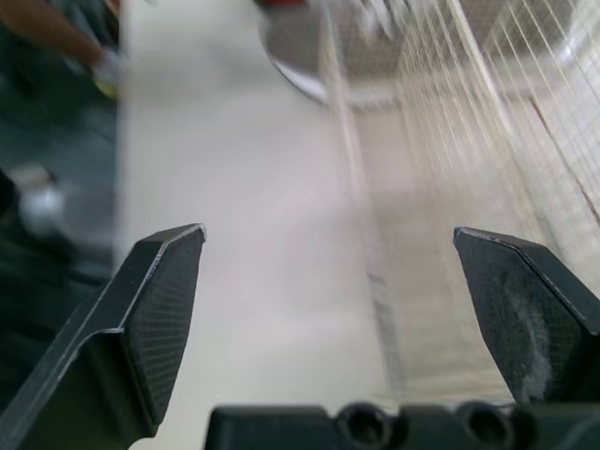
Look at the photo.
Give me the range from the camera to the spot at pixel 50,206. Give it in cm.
Relative to the camera, the spot at pixel 50,206 sits at a depth of 44.2 cm.

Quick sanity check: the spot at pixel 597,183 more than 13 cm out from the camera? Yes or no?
yes

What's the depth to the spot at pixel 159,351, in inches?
The spot at pixel 159,351 lies at roughly 2.8 in from the camera.

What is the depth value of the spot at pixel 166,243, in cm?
From the lens, the spot at pixel 166,243 is about 7.6 cm away.

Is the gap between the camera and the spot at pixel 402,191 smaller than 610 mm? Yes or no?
yes

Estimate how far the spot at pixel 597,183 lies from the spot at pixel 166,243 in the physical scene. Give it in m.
The spot at pixel 166,243 and the spot at pixel 597,183 are 0.333 m apart.

